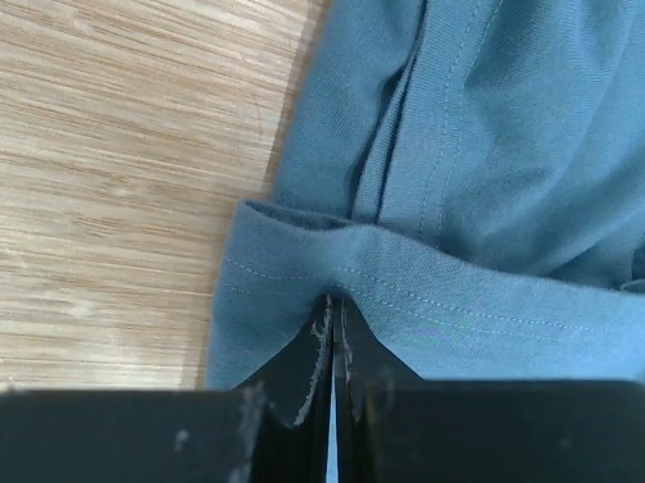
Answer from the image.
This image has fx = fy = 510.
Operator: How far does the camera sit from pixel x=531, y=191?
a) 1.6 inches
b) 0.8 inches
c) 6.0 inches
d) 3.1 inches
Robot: c) 6.0 inches
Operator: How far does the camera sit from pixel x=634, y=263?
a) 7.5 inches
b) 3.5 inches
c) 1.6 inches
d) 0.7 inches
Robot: a) 7.5 inches
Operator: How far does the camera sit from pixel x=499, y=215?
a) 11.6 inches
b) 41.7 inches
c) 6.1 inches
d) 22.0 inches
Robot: c) 6.1 inches
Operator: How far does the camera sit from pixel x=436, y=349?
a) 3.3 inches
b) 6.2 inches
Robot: b) 6.2 inches
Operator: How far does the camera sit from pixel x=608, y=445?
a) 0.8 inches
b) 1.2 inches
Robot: b) 1.2 inches
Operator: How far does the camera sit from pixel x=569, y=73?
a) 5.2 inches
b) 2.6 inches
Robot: a) 5.2 inches
